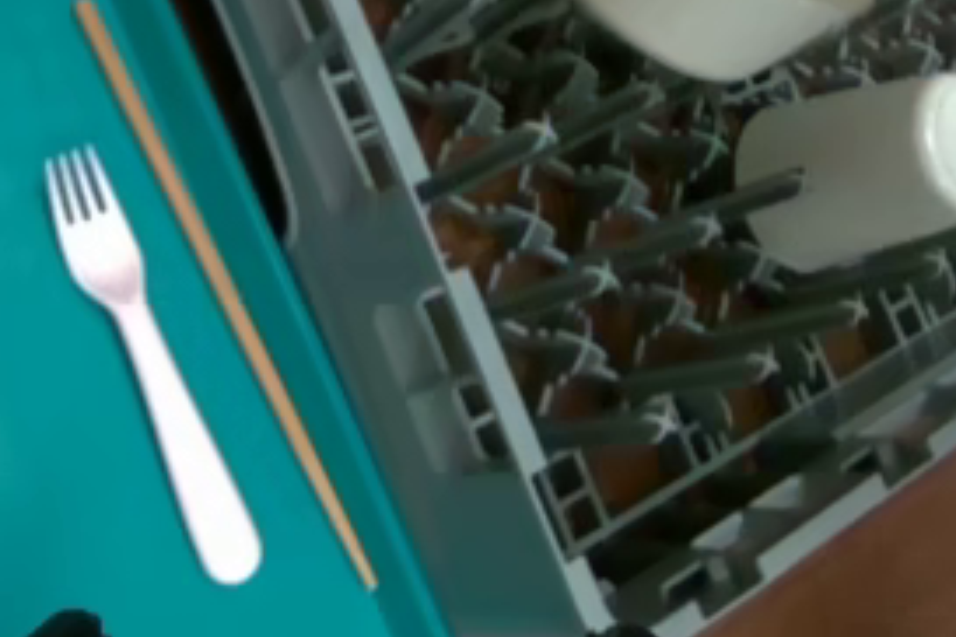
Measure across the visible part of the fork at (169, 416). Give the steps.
Real size ≈ 16.1 cm
Edge pixels: (61, 155), (238, 582)
Size in the image = √((238 − 61)² + (582 − 155)²) = 462 px
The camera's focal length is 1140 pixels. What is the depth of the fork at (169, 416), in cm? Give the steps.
Distance = focal length × real size ÷ size in the image = 1140 × 16.1 ÷ 462 = 39.7 cm
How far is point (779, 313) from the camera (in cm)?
51.4
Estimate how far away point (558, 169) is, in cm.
47.1
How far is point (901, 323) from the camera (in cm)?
54.2
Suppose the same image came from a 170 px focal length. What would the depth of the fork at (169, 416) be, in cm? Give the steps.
Distance = focal length × real size ÷ size in the image = 170 × 16.1 ÷ 462 = 5.9 cm
